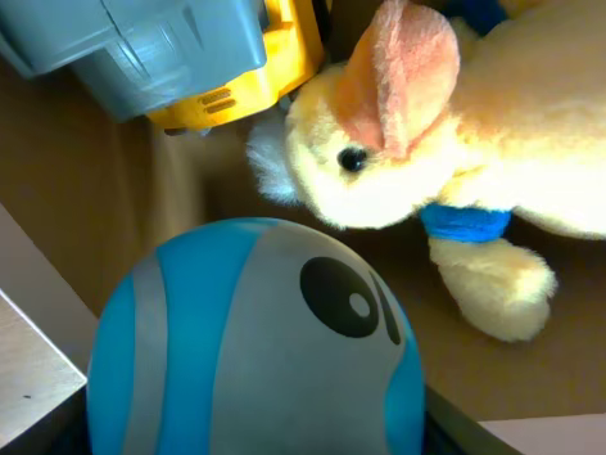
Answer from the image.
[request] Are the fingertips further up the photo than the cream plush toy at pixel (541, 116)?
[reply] No.
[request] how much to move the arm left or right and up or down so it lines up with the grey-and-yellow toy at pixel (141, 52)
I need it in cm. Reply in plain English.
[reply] The gripper is lined up with the grey-and-yellow toy at pixel (141, 52) once it moves 2.1 cm left and 6.8 cm up.
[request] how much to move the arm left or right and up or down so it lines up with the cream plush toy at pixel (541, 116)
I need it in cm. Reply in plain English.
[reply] The gripper is lined up with the cream plush toy at pixel (541, 116) once it moves 6.5 cm right and 5.5 cm up.
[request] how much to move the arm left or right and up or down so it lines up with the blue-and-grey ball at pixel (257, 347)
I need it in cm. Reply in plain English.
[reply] The gripper is lined up with the blue-and-grey ball at pixel (257, 347) once it moves 0.1 cm right and 2.8 cm up.
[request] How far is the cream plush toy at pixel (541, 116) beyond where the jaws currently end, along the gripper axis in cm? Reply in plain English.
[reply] Measured along the approach axis, the fingertips are short of the cream plush toy at pixel (541, 116) by 2.6 cm.
